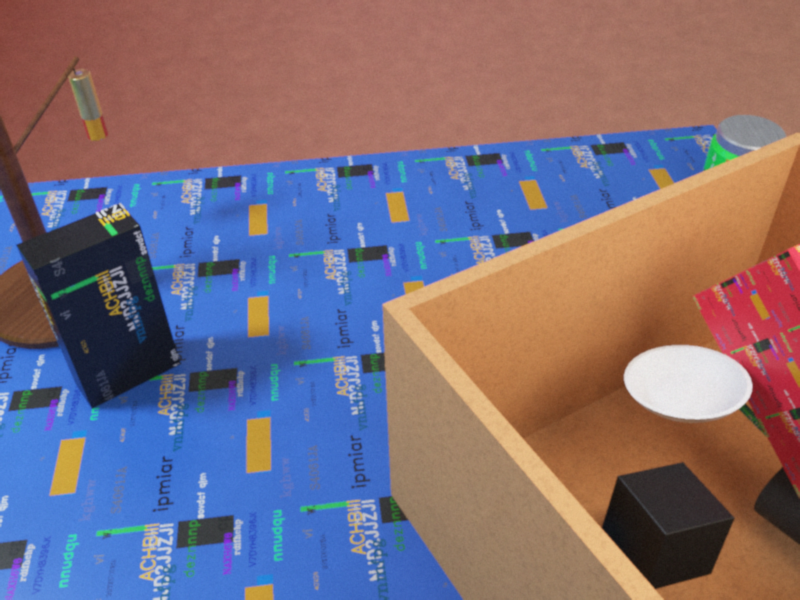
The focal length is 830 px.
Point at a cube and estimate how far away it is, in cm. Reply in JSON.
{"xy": [667, 524], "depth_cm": 50.9}
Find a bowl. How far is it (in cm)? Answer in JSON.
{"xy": [688, 383], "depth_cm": 62.0}
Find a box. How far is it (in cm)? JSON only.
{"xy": [102, 302], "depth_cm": 71.5}
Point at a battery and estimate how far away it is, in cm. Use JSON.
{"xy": [88, 104], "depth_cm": 82.9}
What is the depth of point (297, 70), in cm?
265.0
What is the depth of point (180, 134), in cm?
238.1
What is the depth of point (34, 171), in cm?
225.5
